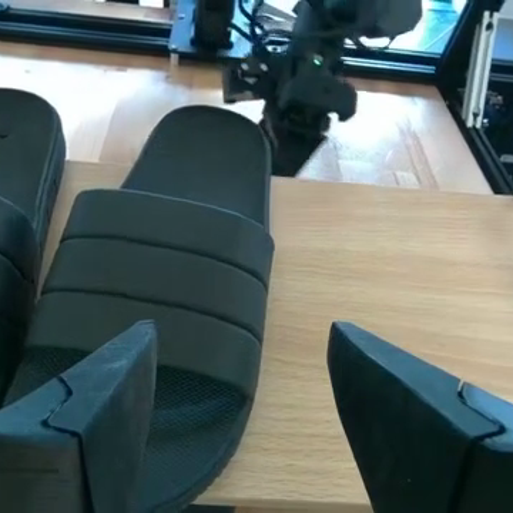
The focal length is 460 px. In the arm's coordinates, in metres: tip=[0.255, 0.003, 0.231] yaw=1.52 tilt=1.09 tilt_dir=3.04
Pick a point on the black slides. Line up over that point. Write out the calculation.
Black slides: pixel (153, 291)
Where the gripper would land: (205, 462)
Gap right in the picture ≈ -0.023 m
Gap up in the picture ≈ 0.047 m
Picture right, in the arm's axes = (cos(yaw), sin(yaw)) = (cos(1.52), sin(1.52)) = (0.051, 0.999)
Picture up, in the arm's axes = (-sin(yaw), cos(yaw)) = (-0.999, 0.051)
Move = gap right × picture right + gap up × picture up = -0.023 × (0.051, 0.999) + 0.047 × (-0.999, 0.051) = (-0.048, -0.021) m
Goal = tip + move = (0.255, 0.003) + (-0.048, -0.021) = (0.207, -0.018) m
Distance to move = √((-0.048)² + (-0.021)²) = 0.052 m
Lined up already (within 0.02 m)? 0.052 ≥ 0.02, so no
